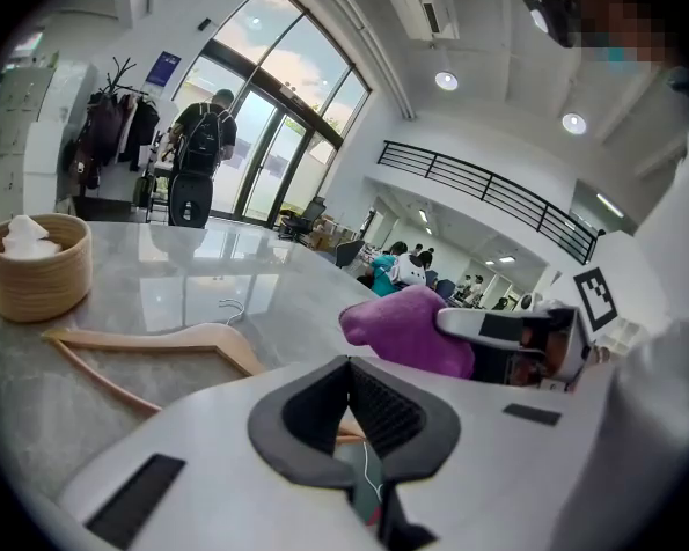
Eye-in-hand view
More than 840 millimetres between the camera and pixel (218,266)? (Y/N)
N.
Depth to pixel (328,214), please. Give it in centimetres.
460.4 centimetres.
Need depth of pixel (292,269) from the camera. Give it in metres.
0.584 metres.
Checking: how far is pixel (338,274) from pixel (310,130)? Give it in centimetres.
408.0 centimetres.
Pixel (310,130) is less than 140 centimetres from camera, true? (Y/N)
N.
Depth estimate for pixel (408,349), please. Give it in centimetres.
13.8 centimetres.
